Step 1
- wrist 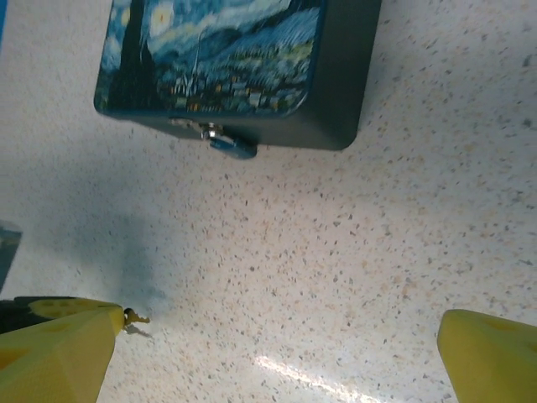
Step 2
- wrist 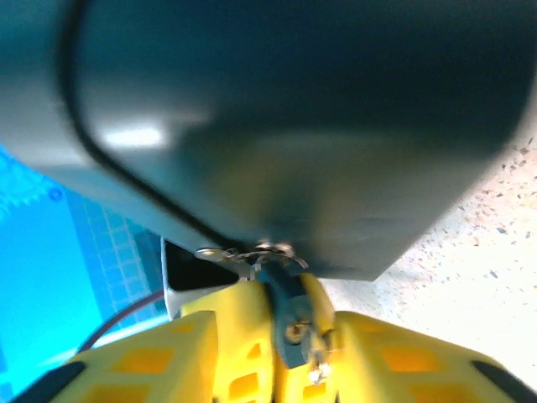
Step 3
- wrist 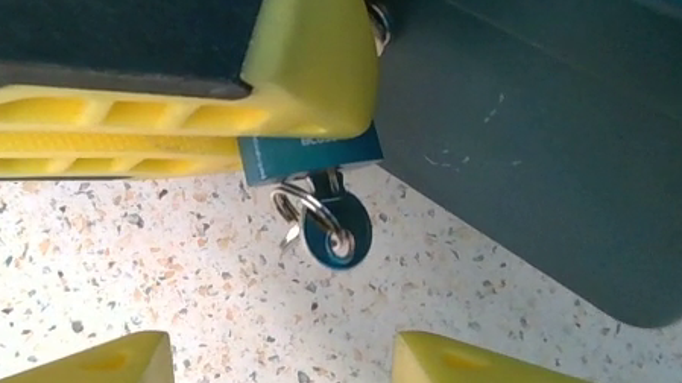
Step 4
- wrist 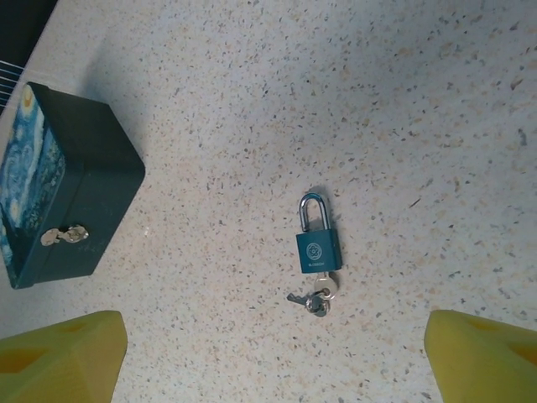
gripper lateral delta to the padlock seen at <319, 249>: Right: 0.027 m.
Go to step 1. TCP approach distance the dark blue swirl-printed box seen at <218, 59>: 0.121 m.
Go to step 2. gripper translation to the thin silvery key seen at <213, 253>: Left: 0.021 m, up: 0.006 m and forward: 0.027 m.
